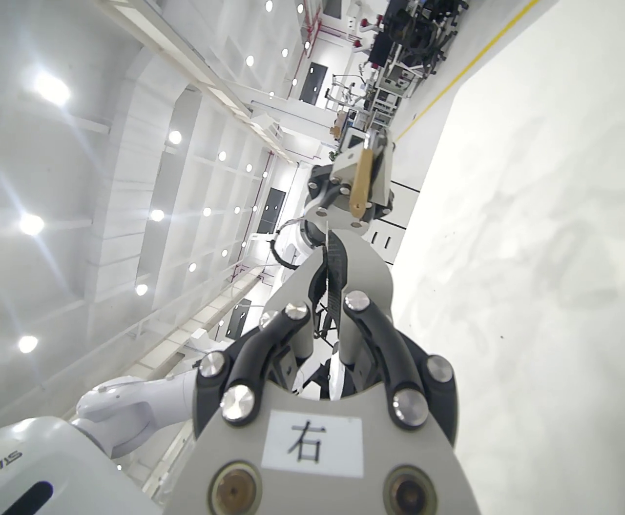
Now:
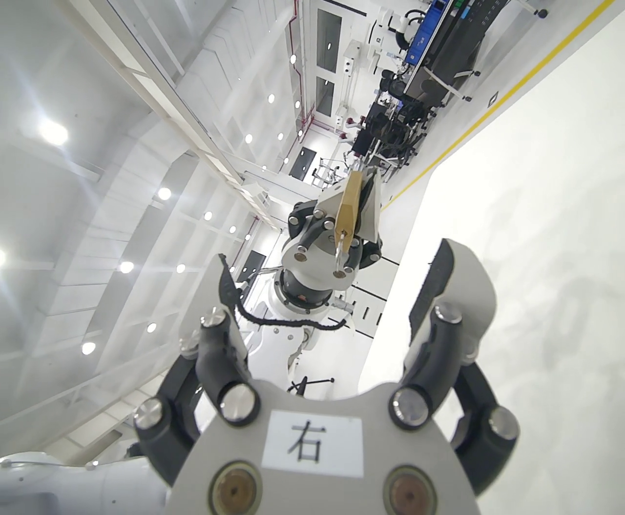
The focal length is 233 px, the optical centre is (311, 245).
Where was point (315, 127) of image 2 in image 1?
[323, 34]
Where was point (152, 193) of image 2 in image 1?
[163, 138]
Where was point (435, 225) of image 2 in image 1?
[455, 156]
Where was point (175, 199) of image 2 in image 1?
[187, 142]
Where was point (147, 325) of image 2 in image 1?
[188, 265]
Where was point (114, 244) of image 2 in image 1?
[141, 194]
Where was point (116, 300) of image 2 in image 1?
[155, 247]
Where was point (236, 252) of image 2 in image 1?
[256, 191]
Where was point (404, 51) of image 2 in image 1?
out of view
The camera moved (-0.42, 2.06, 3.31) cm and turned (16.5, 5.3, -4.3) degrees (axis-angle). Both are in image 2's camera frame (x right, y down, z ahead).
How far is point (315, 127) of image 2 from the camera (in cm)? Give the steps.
In image 1: (323, 34)
Lens distortion: too large to triangulate
Estimated depth ≈ 655.4 cm
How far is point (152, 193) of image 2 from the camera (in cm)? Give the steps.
In image 1: (163, 138)
Lens distortion: small
With the camera's turn undone = (163, 138) rotated by (-16.5, -5.3, 4.3) degrees = (152, 197)
Shift in y = 197 - 193 = 4 px, too small to triangulate
Estimated depth ≈ 365.8 cm
